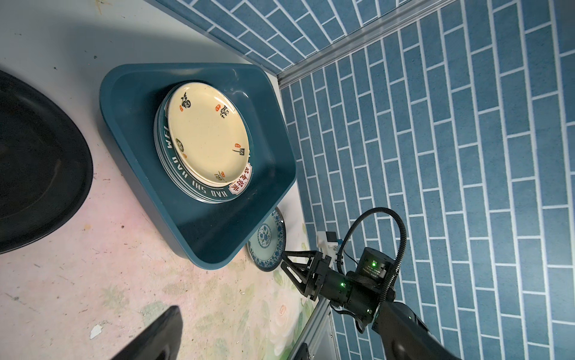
(1) gripper too close to the dark teal plastic bin at (206,231). which way should it move sideways, left or right?
Solution: right
(2) depth check: moving the black plate at (46,169) to the pale yellow plate at (208,133), does it go closer to the camera or farther from it?
Solution: farther
(3) is the black plate at (46,169) down or up from the patterned teal plate at (266,243) in the frame
Solution: up
